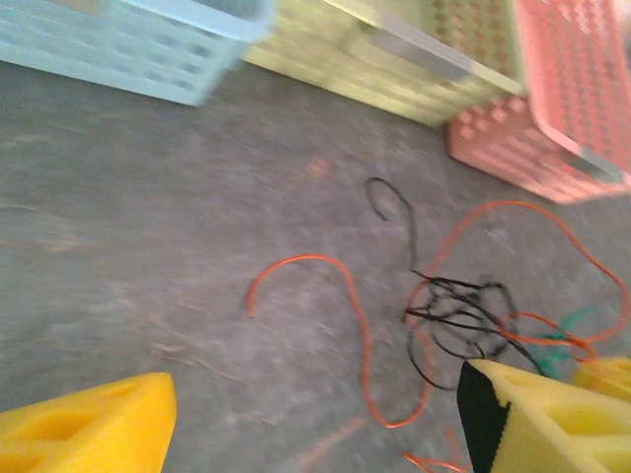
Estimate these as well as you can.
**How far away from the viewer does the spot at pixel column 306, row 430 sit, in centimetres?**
22.3 centimetres

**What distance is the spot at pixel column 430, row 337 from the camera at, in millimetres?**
291 millimetres

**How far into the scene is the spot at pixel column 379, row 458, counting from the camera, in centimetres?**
24.4 centimetres

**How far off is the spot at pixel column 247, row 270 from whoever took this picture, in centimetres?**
22.5 centimetres

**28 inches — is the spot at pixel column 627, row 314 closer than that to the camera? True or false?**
True

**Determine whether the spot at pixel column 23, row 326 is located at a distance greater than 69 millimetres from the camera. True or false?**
True

